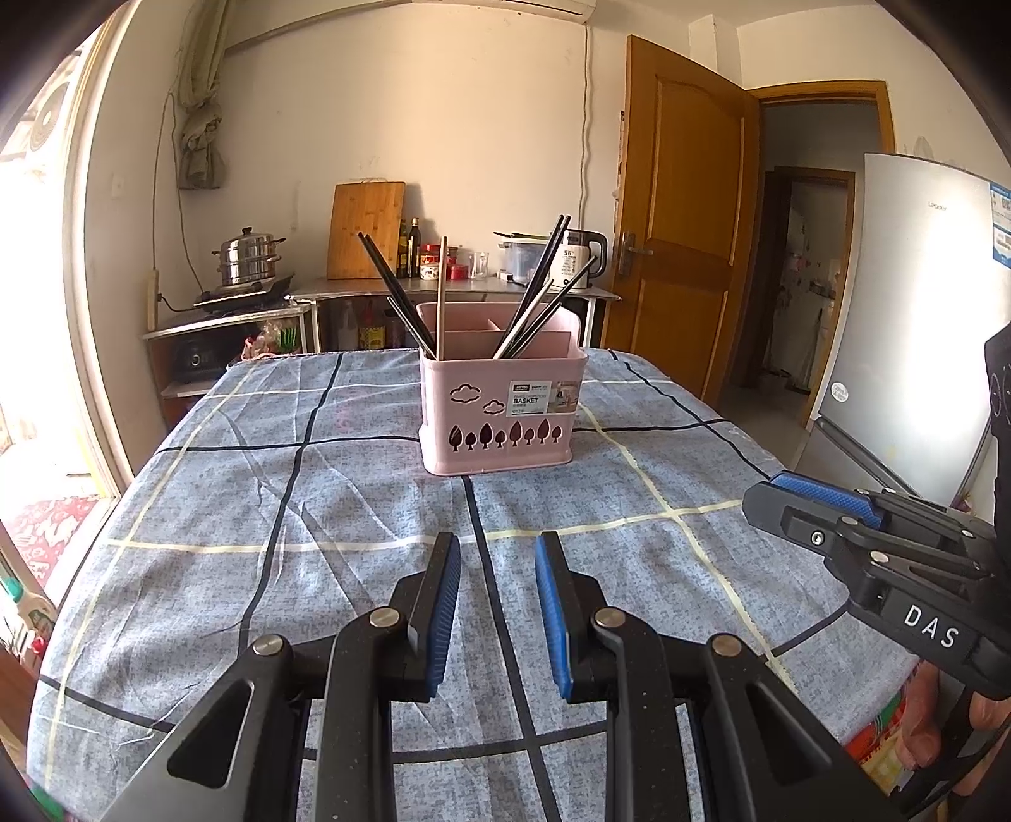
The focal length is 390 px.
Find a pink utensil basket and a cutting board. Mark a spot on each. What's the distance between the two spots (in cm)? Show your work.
Pink utensil basket: pixel (490, 415), depth ≈ 34.4 cm
Cutting board: pixel (363, 207), depth ≈ 135.2 cm
Difference in the image plane ≈ 112.6 cm
Depth difference = 135.2 - 34.4 = 100.8 cm
Distance = √(difference in the image plane² + depth difference²) = √(112.6² + 100.8²) = 151.1 cm
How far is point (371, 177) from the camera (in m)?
1.33
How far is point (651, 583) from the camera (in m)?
0.25
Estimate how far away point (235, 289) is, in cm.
108.1
